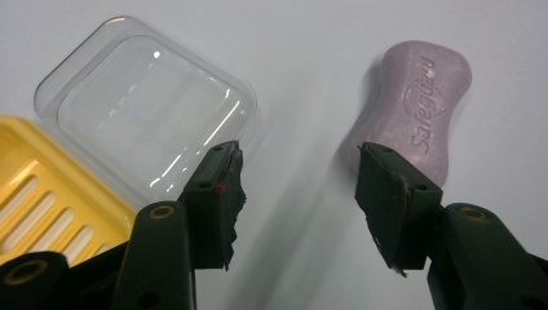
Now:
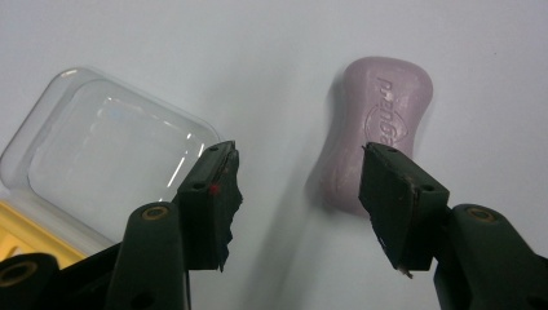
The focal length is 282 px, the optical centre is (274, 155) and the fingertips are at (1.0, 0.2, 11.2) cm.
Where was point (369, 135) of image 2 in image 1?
[407, 105]
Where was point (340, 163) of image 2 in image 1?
[376, 129]
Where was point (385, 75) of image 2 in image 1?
[428, 55]
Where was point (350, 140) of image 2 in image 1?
[388, 108]
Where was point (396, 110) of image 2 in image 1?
[436, 87]
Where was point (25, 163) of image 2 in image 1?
[58, 99]
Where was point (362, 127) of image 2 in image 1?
[401, 97]
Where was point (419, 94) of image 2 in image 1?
[460, 76]
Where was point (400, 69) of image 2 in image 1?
[443, 51]
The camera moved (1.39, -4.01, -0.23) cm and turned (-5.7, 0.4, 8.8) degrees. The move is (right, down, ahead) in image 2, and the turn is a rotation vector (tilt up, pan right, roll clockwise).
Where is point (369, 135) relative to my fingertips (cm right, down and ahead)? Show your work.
In image 1: (407, 105)
Lens distortion: small
With the camera's turn undone = (407, 105) rotated by (5.7, -0.4, -8.8) degrees = (397, 55)
Parallax in y = 55 - 135 = -80 px
Pixels from centre = 55 - 155 = -100 px
Depth = (focal length · move down - pixels from centre · move ahead) / parallax = (282 · (-4.01) - (-100) · (-0.23)) / (-80) = (-1130.82 - 23) / (-80) = -1153.82 / (-80) = 14.4 cm
Right of the camera = (x - centre x) · depth / focal length = (369 - 274) · 14.4 / 282 = 4.9 cm
Down from the camera = (y - centre y) · depth / focal length = (135 - 155) · 14.4 / 282 = -1.0 cm
From the fingertips = (right, down, depth) - fingertips = (4.9, -1.0, 14.4) - (1.0, 0.2, 11.2) = (3.9, -1.2, 3.2) cm
Would closing now pinch that exact spot? no
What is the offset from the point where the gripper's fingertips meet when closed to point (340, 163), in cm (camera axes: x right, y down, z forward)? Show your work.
In image 1: (376, 129)
Lens distortion: small
With the camera's turn undone = (376, 129) rotated by (5.7, -0.4, -8.8) degrees = (368, 85)
Parallax in y = 85 - 163 = -78 px
Pixels from centre = 85 - 155 = -70 px
Depth = (focal length · move down - pixels from centre · move ahead) / parallax = (282 · (-4.01) - (-70) · (-0.23)) / (-78) = (-1130.82 - 16.1) / (-78) = -1146.92 / (-78) = 14.7 cm
Right of the camera = (x - centre x) · depth / focal length = (340 - 274) · 14.7 / 282 = 3.4 cm
Down from the camera = (y - centre y) · depth / focal length = (163 - 155) · 14.7 / 282 = 0.4 cm
From the fingertips = (right, down, depth) - fingertips = (3.4, 0.4, 14.7) - (1.0, 0.2, 11.2) = (2.4, 0.2, 3.5) cm
Would closing now pinch that exact spot? no
